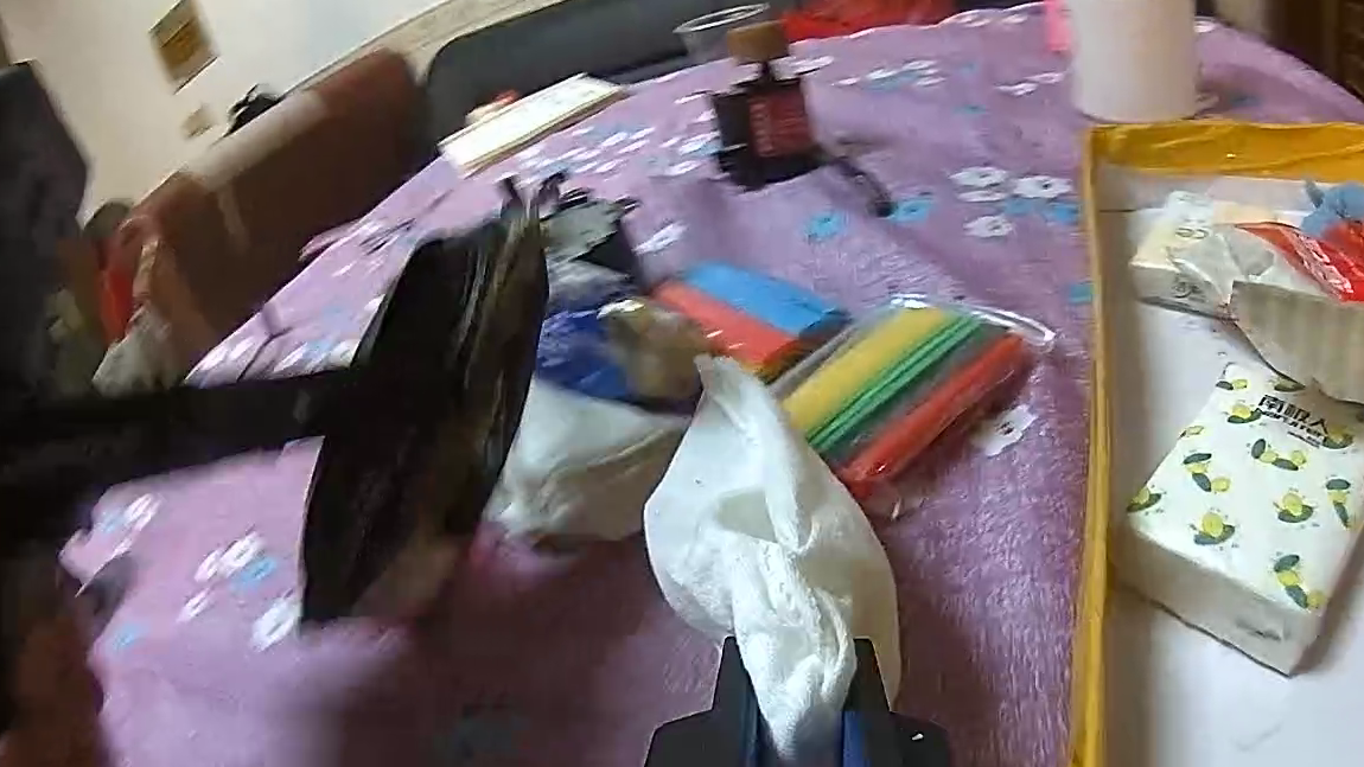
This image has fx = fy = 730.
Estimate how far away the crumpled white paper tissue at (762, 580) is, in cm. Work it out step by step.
Physical span ~ 3.6 cm
Edge pixels: (689, 624), (868, 519)
Apparent span = sqrt((868 - 689)**2 + (624 - 519)**2) = 208 px
Depth = focal length * physical span / apparent span = 730 * 3.6 / 208 = 12.6 cm
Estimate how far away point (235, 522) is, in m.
0.294
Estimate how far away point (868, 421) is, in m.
0.210
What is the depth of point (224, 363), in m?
0.452
